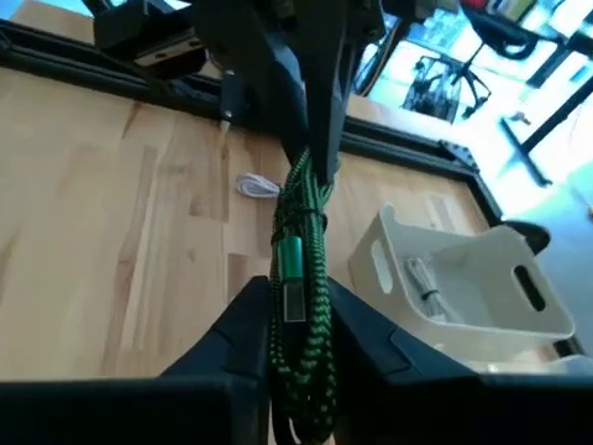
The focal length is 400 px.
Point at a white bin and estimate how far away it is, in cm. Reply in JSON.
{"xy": [479, 331], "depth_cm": 34.4}
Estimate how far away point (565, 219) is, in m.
2.484
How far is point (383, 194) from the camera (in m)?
0.569
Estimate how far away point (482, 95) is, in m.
3.277
